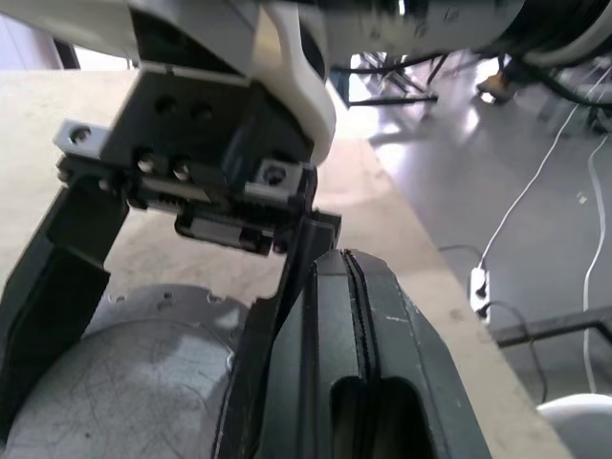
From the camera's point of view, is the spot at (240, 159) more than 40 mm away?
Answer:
yes
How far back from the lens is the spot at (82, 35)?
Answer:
83 mm
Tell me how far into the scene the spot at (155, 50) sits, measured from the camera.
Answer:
89 mm
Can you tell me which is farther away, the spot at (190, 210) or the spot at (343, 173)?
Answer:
the spot at (343, 173)
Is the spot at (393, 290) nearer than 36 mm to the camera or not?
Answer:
no
